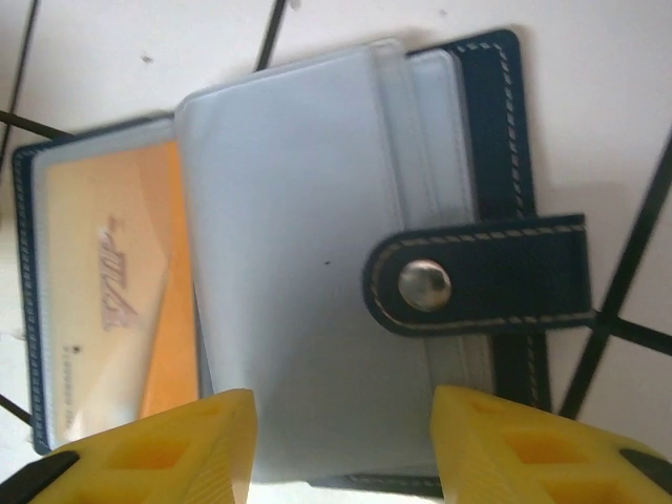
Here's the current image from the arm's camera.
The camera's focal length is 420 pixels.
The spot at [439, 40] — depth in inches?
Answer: 3.9 inches
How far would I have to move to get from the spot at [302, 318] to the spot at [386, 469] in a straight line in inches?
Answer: 1.6 inches
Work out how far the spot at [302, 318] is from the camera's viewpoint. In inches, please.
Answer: 3.8 inches
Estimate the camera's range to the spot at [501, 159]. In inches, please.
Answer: 3.6 inches
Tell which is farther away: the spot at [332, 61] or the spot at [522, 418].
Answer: the spot at [332, 61]
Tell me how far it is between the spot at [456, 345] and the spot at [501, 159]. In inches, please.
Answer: 1.7 inches
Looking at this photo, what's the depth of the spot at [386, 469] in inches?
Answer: 3.8 inches
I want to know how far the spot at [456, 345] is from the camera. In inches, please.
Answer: 3.6 inches
